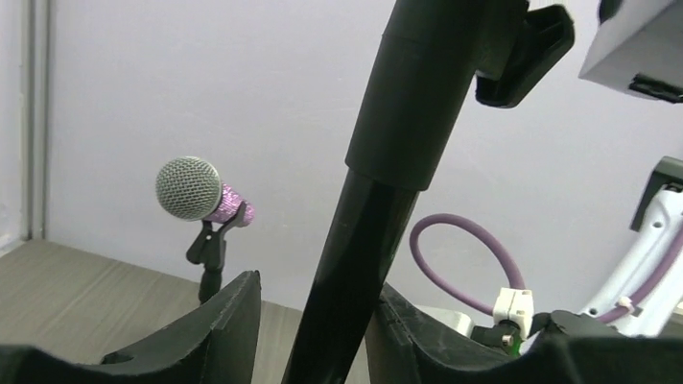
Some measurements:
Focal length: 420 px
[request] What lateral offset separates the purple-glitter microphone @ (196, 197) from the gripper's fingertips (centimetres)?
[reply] left: 9.0
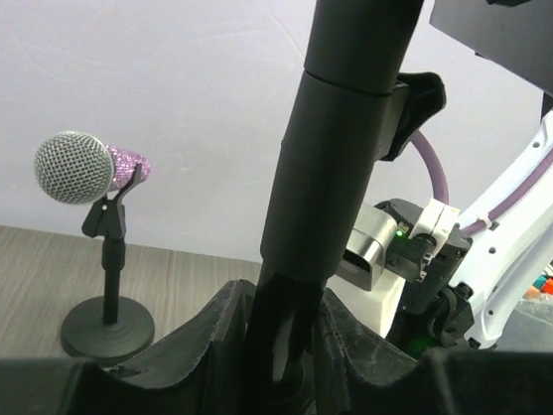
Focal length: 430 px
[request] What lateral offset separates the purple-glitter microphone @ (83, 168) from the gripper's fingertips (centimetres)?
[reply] left: 13.1
